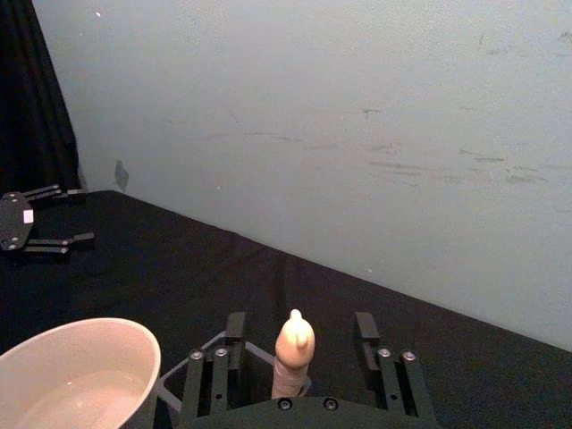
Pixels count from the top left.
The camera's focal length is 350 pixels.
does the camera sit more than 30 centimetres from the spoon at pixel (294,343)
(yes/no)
no

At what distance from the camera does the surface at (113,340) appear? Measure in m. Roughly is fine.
0.30

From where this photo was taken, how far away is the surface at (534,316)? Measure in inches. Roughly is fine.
14

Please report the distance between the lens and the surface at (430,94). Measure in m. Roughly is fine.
0.35

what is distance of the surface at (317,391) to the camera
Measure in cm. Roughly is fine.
32

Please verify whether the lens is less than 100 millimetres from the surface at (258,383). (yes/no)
no

